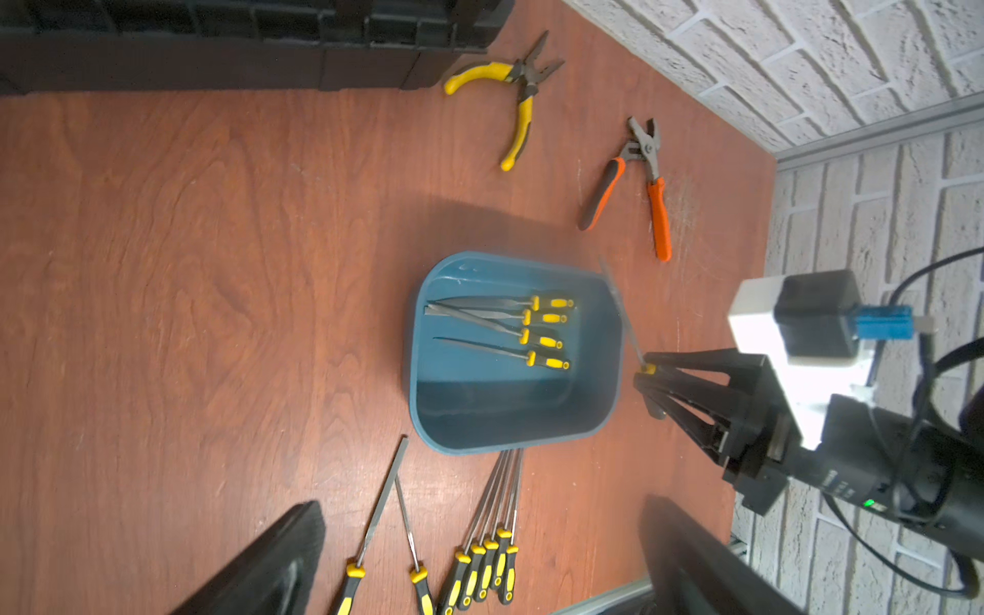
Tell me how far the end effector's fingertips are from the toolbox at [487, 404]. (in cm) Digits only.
29
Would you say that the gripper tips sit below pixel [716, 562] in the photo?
no
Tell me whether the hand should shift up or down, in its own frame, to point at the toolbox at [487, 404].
down
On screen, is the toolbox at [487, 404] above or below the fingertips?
above
